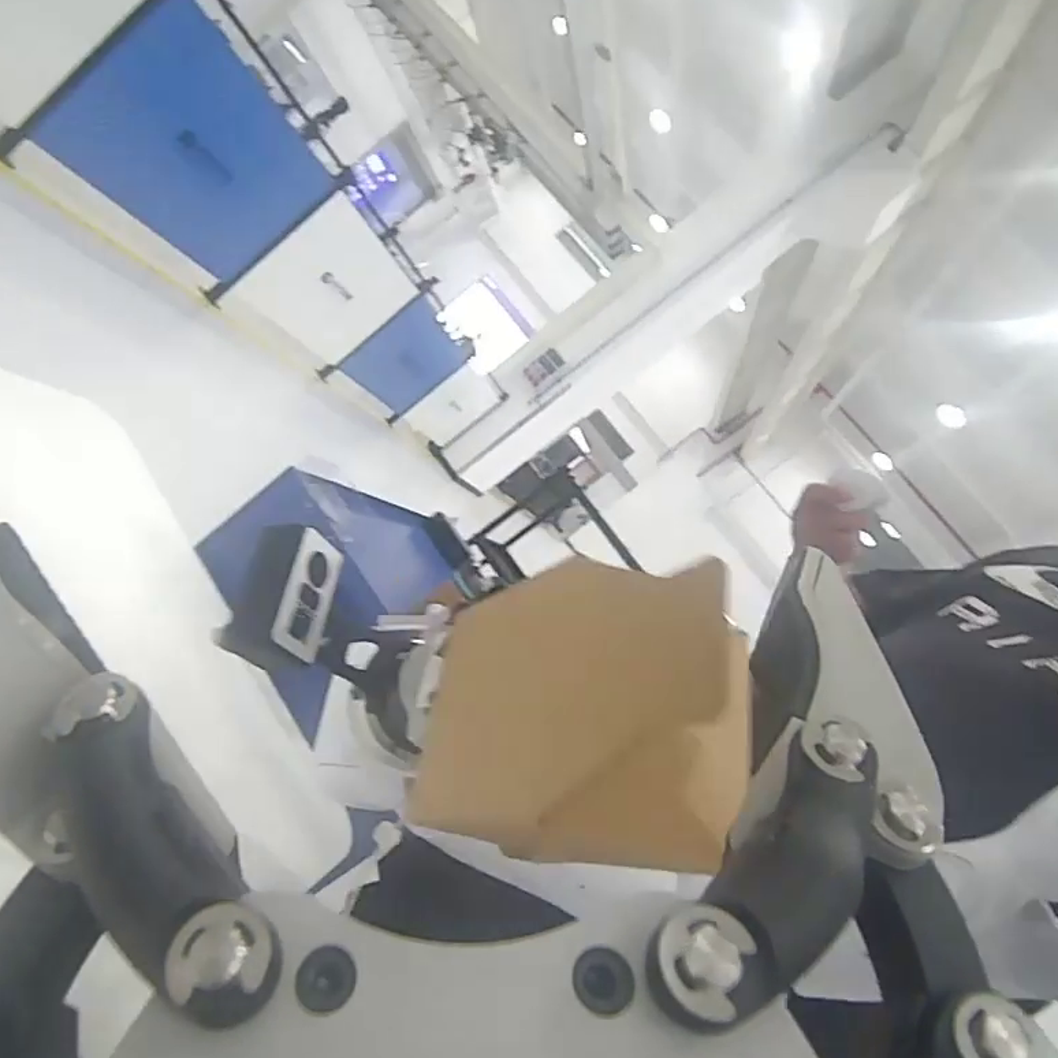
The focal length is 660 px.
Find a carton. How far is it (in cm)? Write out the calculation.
Position in the image: (596, 723)
Opposite edges: (573, 863), (592, 561)
Size in the image = √((592 − 573)² + (863 − 561)²) = 303 px
Physical size ≈ 9.2 cm
Depth = focal length × physical size ÷ size in the image = 660 × 9.2 ÷ 303 = 20.0 cm
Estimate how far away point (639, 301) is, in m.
6.299
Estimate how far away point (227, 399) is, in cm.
326.5
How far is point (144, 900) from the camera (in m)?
0.063
